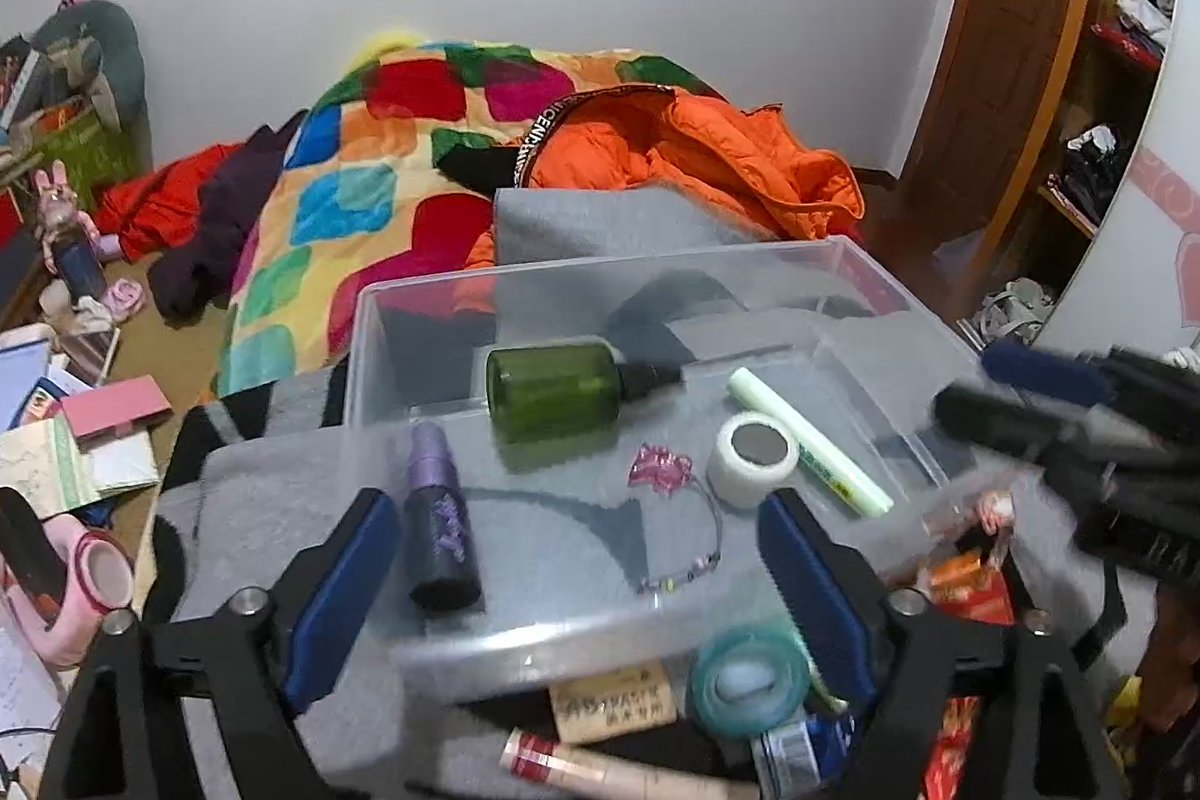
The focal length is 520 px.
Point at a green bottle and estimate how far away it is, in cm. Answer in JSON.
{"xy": [553, 391], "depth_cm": 22.6}
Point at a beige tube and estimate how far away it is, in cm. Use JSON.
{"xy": [595, 776], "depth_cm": 11.9}
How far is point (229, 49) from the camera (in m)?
1.122
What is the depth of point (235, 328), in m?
0.449
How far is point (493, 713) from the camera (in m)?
0.146
